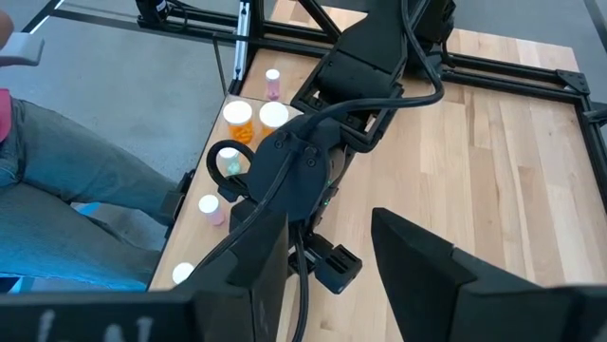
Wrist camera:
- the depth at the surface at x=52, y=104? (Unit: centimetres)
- 163.3 centimetres
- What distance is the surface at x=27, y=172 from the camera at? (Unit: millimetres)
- 660 millimetres
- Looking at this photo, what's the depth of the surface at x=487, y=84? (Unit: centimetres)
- 67.8 centimetres
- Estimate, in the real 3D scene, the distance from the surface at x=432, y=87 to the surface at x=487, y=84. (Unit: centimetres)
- 12.4 centimetres
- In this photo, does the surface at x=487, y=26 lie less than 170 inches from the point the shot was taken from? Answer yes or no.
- yes
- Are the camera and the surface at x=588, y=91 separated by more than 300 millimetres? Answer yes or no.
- yes
